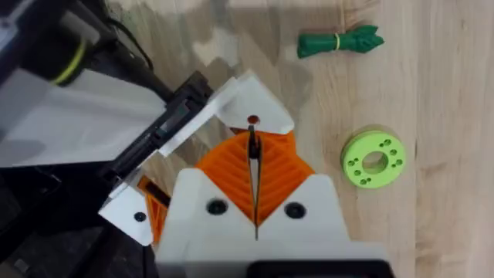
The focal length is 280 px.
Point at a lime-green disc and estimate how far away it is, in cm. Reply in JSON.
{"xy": [373, 174], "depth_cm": 41.2}
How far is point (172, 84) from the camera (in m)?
0.383
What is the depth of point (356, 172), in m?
0.418
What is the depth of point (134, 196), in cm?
23.0
